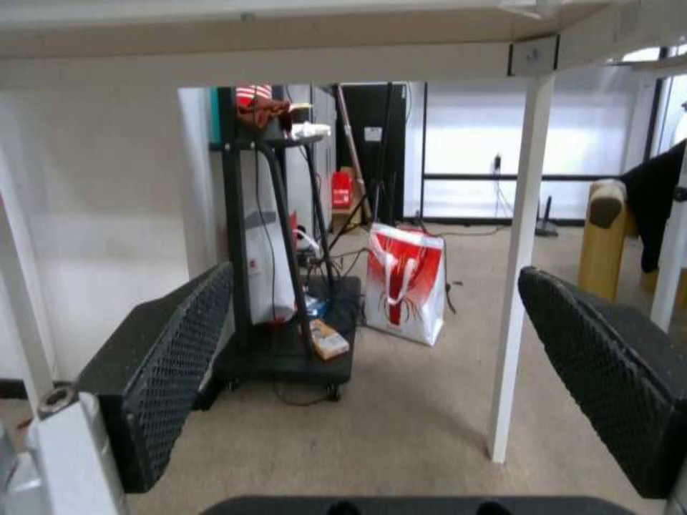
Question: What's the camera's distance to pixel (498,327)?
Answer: 1.42 m

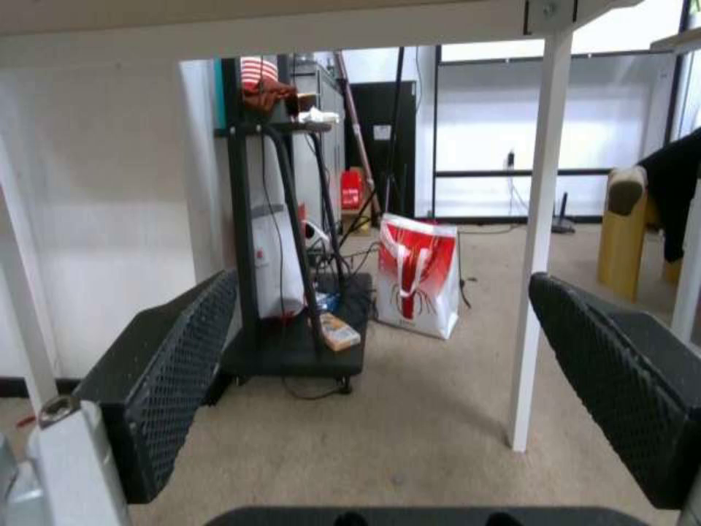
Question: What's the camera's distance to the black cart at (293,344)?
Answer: 1.11 m

